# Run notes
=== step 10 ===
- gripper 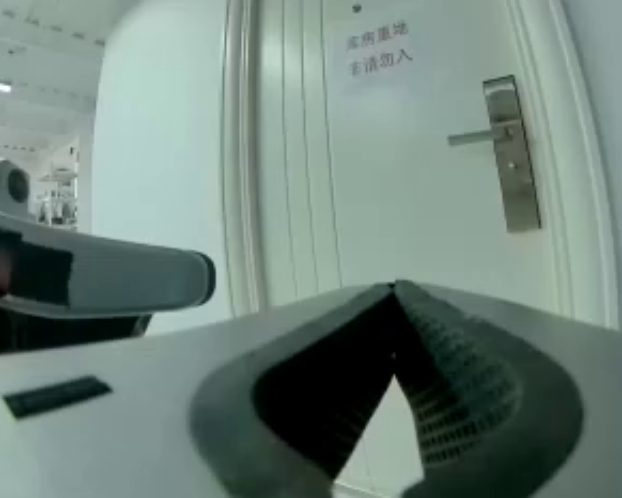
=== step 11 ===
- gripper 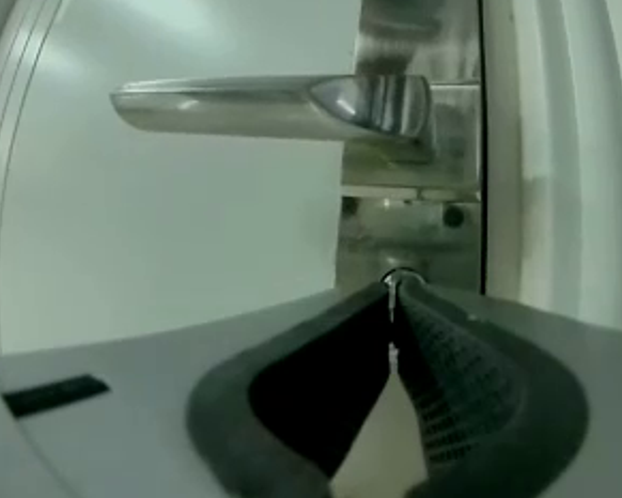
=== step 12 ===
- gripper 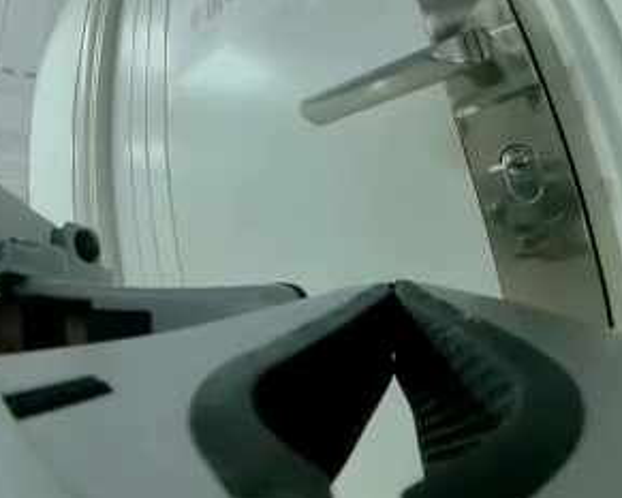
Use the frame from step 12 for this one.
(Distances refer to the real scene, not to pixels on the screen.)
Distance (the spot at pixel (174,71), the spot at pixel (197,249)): 28.0 cm
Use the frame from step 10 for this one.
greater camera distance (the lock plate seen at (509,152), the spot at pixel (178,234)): the spot at pixel (178,234)
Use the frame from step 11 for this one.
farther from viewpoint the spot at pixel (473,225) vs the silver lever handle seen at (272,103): the spot at pixel (473,225)
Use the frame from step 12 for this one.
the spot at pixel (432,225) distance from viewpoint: 23.5 cm
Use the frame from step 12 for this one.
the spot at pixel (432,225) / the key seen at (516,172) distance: 7.7 cm
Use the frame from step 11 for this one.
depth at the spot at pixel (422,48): 12.8 cm
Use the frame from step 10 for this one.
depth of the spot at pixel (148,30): 144.8 cm
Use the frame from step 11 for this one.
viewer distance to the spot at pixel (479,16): 11.4 cm
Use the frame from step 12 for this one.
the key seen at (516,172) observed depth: 17.5 cm
